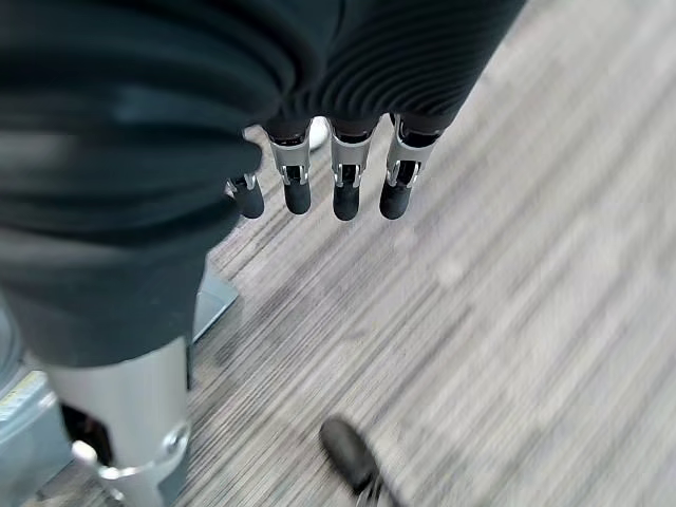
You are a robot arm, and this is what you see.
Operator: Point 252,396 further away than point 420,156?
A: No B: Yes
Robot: B
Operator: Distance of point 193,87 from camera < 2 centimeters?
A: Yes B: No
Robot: B
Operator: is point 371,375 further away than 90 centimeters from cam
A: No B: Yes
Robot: A
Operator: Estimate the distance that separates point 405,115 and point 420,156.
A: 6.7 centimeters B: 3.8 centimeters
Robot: B
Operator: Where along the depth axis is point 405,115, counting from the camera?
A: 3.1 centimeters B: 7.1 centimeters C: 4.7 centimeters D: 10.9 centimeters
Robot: D
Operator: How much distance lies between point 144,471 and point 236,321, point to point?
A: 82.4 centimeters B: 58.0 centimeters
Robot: B
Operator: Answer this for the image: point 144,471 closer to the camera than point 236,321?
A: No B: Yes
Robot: B
